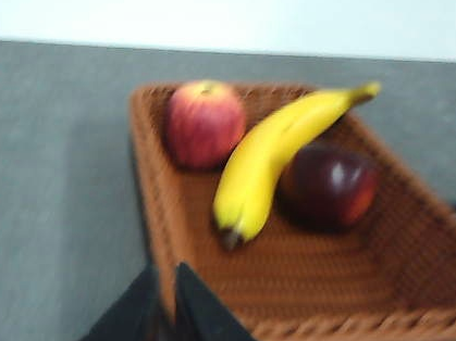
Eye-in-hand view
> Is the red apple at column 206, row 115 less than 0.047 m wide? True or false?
False
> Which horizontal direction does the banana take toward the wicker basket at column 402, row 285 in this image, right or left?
Right
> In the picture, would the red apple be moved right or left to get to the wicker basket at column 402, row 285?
Right
